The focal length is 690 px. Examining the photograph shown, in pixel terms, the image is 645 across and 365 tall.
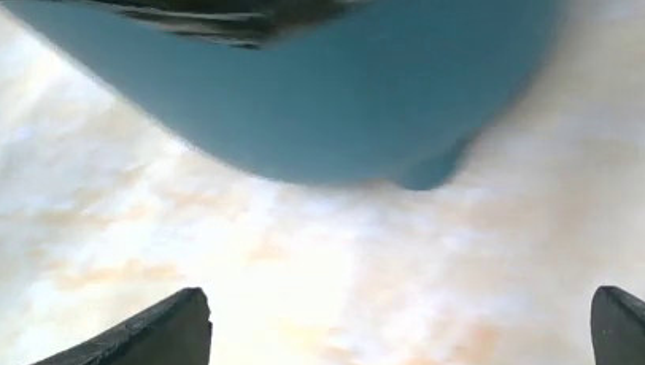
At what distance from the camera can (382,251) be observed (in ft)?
0.970

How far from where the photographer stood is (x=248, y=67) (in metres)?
0.217

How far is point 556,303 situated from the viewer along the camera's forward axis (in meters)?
0.252

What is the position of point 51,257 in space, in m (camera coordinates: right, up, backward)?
(-0.139, -0.040, -0.380)

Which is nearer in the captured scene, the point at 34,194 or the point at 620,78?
the point at 620,78

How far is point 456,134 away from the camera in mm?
263

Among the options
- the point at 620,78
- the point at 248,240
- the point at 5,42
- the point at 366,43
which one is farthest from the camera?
the point at 5,42

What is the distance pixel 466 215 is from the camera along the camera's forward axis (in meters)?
0.286

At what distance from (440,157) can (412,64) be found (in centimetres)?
7.2

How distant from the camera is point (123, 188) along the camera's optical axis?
0.382 meters

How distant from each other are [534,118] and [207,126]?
0.139 m

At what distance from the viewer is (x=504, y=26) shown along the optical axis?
23.2 centimetres

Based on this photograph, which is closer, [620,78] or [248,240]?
[620,78]

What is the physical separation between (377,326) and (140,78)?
0.131 metres

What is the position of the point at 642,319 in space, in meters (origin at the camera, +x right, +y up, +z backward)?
(0.056, -0.024, -0.114)

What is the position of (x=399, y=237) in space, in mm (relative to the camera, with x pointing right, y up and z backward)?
(34, -24, -295)

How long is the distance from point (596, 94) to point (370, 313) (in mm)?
135

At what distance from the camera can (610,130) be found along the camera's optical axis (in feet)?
0.901

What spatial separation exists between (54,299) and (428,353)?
7.93 inches

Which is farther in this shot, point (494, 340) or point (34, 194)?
point (34, 194)

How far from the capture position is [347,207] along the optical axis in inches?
12.38

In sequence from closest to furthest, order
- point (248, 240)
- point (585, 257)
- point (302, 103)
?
point (302, 103)
point (585, 257)
point (248, 240)

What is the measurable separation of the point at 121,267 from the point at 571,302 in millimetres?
220
